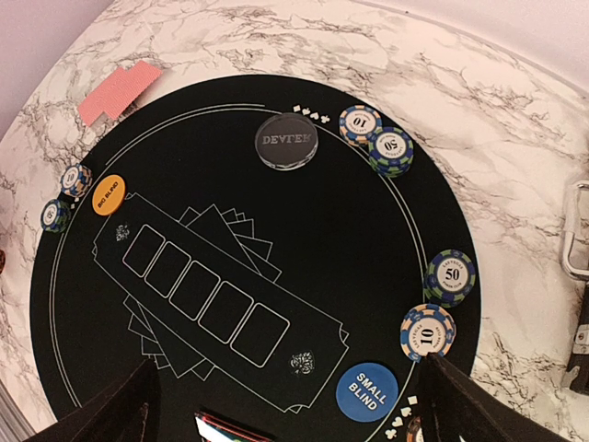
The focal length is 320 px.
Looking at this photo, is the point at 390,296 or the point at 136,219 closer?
the point at 390,296

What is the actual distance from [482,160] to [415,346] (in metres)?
0.188

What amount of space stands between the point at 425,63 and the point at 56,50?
705 millimetres

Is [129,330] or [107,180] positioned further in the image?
[107,180]

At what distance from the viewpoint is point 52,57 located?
1.611 ft

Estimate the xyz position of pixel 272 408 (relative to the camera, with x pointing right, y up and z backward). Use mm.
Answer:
(-11, -152, -224)

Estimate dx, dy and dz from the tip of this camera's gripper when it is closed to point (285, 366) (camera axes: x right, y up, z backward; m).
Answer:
(-0.002, -0.065, -0.141)

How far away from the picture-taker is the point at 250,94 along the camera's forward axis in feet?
1.088

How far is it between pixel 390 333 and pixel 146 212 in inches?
10.08

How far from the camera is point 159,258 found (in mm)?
285

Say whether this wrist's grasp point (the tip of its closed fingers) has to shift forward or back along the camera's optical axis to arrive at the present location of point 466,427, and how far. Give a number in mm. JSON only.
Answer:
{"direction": "back", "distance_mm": 33}

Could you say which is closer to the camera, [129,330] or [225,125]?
[129,330]

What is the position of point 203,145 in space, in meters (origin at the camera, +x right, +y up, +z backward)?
(-0.086, 0.076, -0.318)

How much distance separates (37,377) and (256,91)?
42.9cm

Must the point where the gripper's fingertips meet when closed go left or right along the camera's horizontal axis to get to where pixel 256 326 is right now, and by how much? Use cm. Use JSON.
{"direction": "left", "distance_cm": 2.6}

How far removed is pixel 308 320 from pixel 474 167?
0.208 m

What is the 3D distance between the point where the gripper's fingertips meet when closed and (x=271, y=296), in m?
0.163

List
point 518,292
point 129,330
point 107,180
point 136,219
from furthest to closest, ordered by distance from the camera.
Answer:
point 107,180
point 136,219
point 129,330
point 518,292

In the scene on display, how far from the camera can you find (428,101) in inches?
11.61

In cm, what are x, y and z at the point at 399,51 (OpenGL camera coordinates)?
(13.4, 19.8, -32.4)

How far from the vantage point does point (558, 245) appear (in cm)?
22.4

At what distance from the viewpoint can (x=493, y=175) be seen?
25.7cm

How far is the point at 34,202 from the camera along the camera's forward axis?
352 millimetres

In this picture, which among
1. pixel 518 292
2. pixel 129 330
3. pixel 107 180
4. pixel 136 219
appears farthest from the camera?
pixel 107 180

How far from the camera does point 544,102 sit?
272mm

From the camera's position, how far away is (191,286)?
270mm

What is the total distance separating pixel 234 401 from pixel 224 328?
64mm
